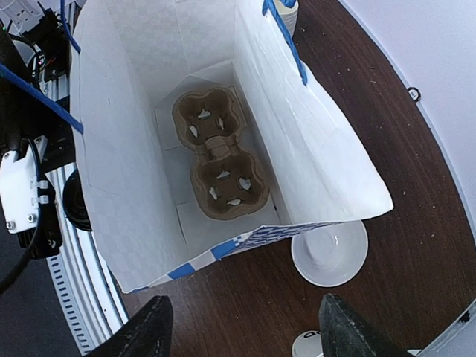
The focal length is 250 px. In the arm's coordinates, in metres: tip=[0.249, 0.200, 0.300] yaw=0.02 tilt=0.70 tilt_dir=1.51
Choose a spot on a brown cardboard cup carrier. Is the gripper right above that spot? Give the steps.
Brown cardboard cup carrier: pixel (227, 175)
Going straight down, the gripper lands at: (232, 265)
Gap right in the picture ~ -0.008 m
Gap up in the picture ~ 0.143 m
Picture right, in the arm's axes = (cos(yaw), sin(yaw)) = (cos(0.02), sin(0.02)) = (1.000, 0.020)
Picture up, in the arm's axes = (-sin(yaw), cos(yaw)) = (-0.020, 1.000)
Move = gap right * picture right + gap up * picture up = -0.008 * (1.000, 0.020) + 0.143 * (-0.020, 1.000) = (-0.011, 0.143) m
New position = tip + move = (0.249, 0.200) + (-0.011, 0.143) = (0.238, 0.343) m
Length of the move = sqrt((-0.011)**2 + 0.143**2) = 0.143 m
Lined up (within 0.02 m)? 0.143 >= 0.02, so no
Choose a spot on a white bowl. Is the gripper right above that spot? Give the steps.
White bowl: pixel (329, 254)
Going straight down, the gripper lands at: (232, 265)
Gap right in the picture ~ 0.150 m
Gap up in the picture ~ 0.011 m
Picture right, in the arm's axes = (cos(yaw), sin(yaw)) = (cos(0.02), sin(0.02)) = (1.000, 0.020)
Picture up, in the arm's axes = (-sin(yaw), cos(yaw)) = (-0.020, 1.000)
Move = gap right * picture right + gap up * picture up = 0.150 * (1.000, 0.020) + 0.011 * (-0.020, 1.000) = (0.150, 0.014) m
New position = tip + move = (0.249, 0.200) + (0.150, 0.014) = (0.399, 0.214) m
Length of the move = sqrt(0.150**2 + 0.014**2) = 0.151 m
Lined up (within 0.02 m)? 0.151 >= 0.02, so no
